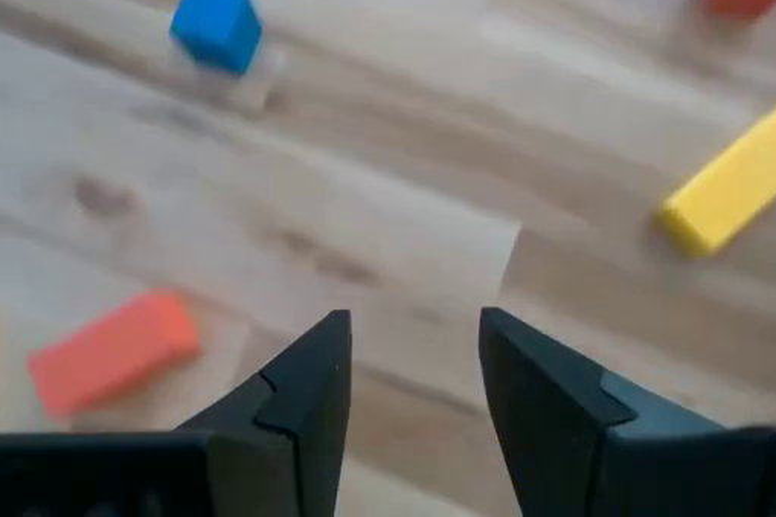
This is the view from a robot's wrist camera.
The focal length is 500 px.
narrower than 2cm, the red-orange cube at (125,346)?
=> No
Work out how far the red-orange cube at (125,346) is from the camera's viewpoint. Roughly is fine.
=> About 21cm
